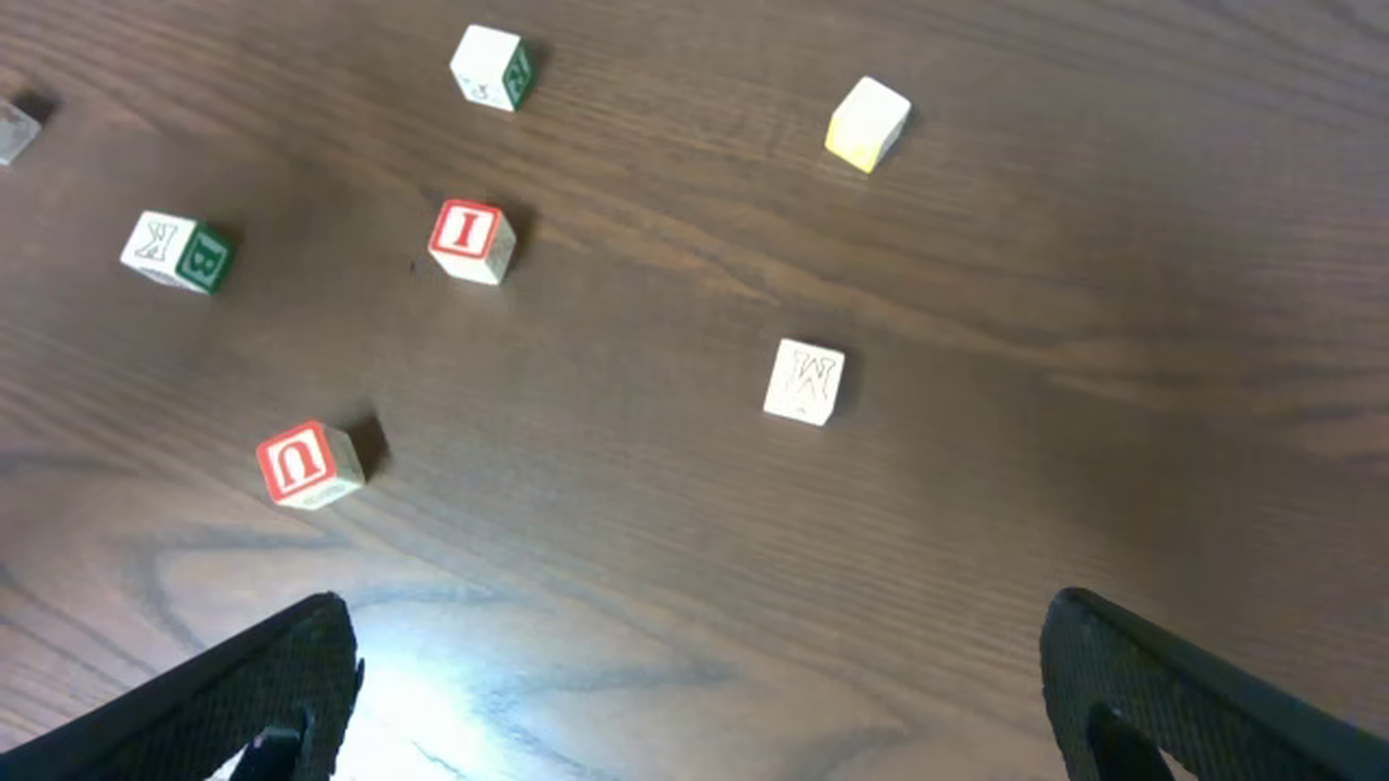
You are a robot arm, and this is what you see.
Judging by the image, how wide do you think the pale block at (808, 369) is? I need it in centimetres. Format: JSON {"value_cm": 3.0}
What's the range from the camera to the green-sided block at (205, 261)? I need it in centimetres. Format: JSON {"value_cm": 36.7}
